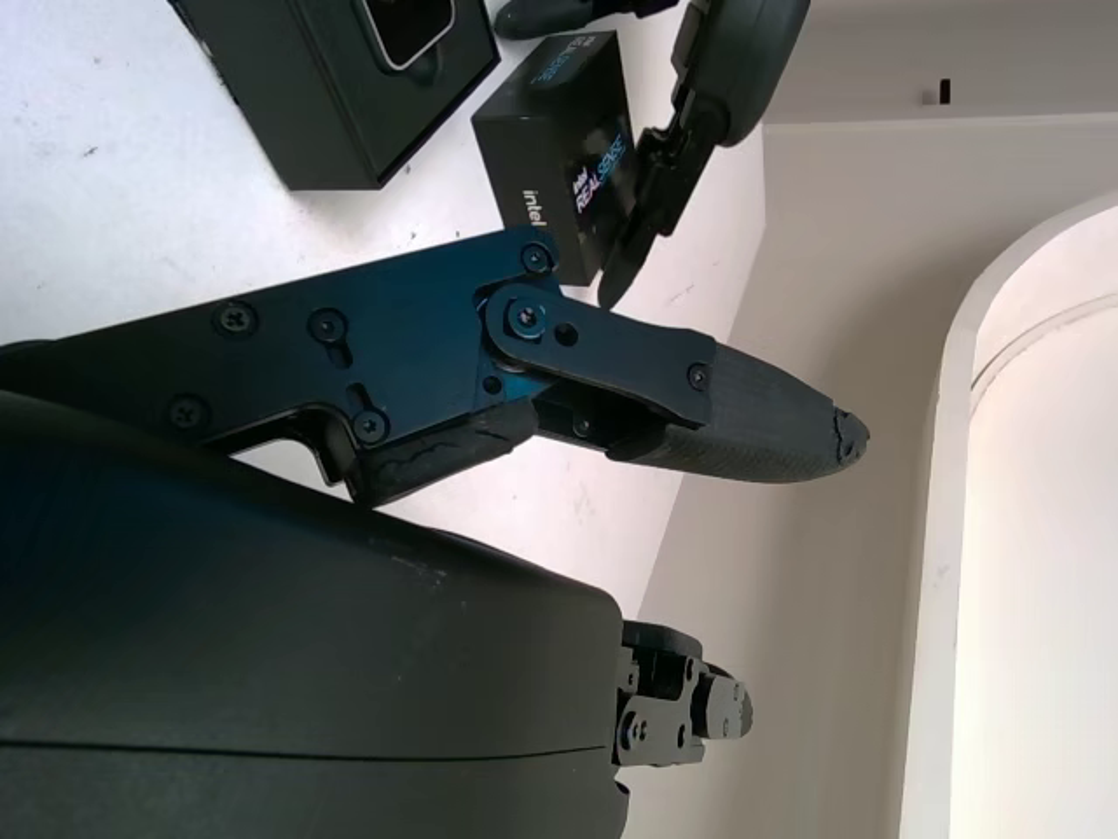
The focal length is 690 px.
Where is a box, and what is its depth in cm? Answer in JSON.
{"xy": [552, 130], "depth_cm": 30.2}
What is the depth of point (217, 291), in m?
0.210
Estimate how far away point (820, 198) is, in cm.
112.4
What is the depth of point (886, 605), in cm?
75.4
